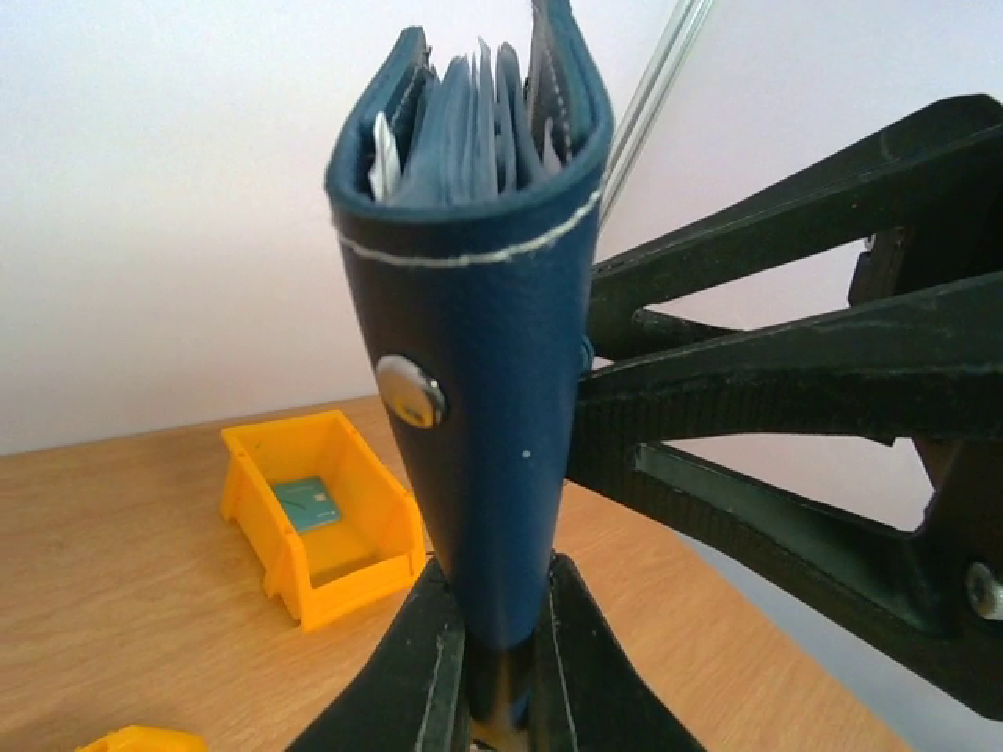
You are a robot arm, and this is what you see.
If you stood in front of the camera looking at it, would the blue card marked VIP be on your left?
Answer:
no
In a left-to-right mirrored copy of this picture, which half holds the blue card marked VIP: right or left?
Answer:
right
